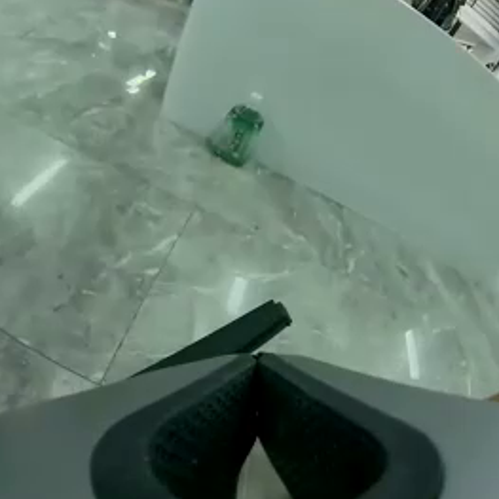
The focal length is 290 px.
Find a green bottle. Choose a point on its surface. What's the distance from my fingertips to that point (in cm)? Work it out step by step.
Where the fingertips would meet: at (275, 350), depth ≈ 11.0 cm
Green bottle: at (230, 141), depth ≈ 75.5 cm
Forward = object depth - fingertip depth = 75.5 - 11.0 = 64.5 cm
Right of the fingertips ≈ -7.6 cm
Down from the fingertips ≈ -25.9 cm
Straight-line distance = √(forward² + right² + down²) = √(64.5² + (-7.6)² + (-25.9)²) = 69.9 cm
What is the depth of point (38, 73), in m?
0.734
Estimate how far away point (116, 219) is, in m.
0.525
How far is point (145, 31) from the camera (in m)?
1.358
